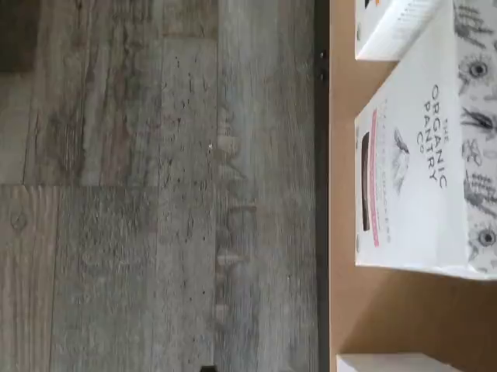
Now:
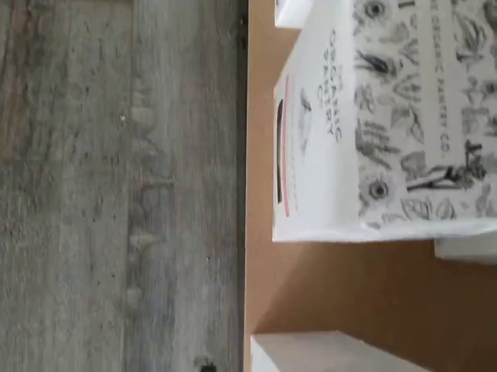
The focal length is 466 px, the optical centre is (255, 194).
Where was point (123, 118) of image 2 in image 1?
[210, 146]
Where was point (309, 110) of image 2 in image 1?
[406, 152]
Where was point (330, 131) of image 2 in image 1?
[432, 176]
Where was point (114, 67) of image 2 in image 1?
[202, 99]
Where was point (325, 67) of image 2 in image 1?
[427, 117]
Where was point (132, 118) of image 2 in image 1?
[218, 146]
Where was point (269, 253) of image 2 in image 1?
[353, 275]
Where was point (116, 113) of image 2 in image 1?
[204, 142]
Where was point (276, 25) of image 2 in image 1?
[357, 58]
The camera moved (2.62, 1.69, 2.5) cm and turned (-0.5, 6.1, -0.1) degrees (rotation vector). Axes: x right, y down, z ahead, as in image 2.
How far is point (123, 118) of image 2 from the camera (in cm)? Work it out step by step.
Match in image 1: (210, 146)
Lens distortion: small
Without the rotation = (210, 146) rotated by (0.5, -6.1, 0.1) degrees = (159, 141)
Parallax in x = 159 - 123 = 36 px
Pixels from centre = 159 - 255 = -96 px
Depth = (focal length × move right - pixels from centre × move ahead) / parallax = (466 × 2.62 - (-96) × 2.5) / 36 = (1220.92 - (-240)) / 36 = 1460.92 / 36 = 40.6 cm
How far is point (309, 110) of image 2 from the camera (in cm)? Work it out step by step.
Match in image 1: (406, 152)
Lens distortion: small
Without the rotation = (406, 152) rotated by (0.5, -6.1, 0.1) degrees = (353, 149)
Parallax in x = 353 - 309 = 44 px
Pixels from centre = 353 - 255 = 98 px
Depth = (focal length × move right - pixels from centre × move ahead) / parallax = (466 × 2.62 - 98 × 2.5) / 44 = (1220.92 - 245) / 44 = 975.92 / 44 = 22.2 cm
